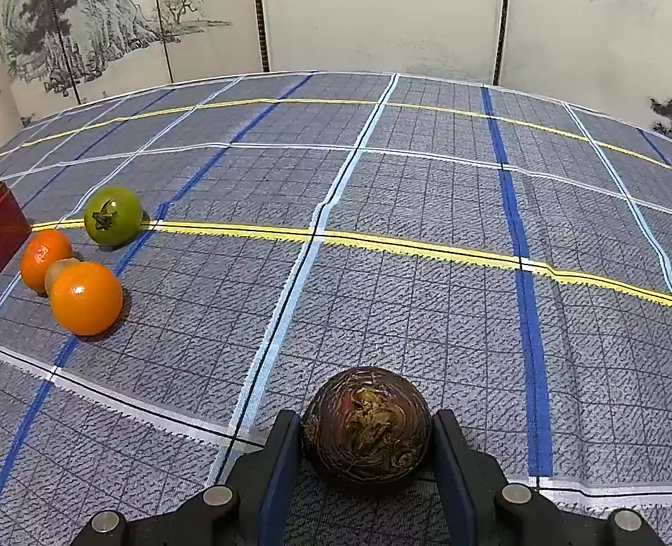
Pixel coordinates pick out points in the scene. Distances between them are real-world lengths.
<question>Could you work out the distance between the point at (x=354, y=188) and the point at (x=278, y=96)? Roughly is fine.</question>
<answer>about 9 inches</answer>
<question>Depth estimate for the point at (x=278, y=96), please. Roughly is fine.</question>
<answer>about 15 inches</answer>
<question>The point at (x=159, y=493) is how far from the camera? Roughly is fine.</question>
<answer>about 4 inches</answer>
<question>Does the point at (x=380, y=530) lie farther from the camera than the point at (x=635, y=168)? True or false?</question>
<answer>false</answer>
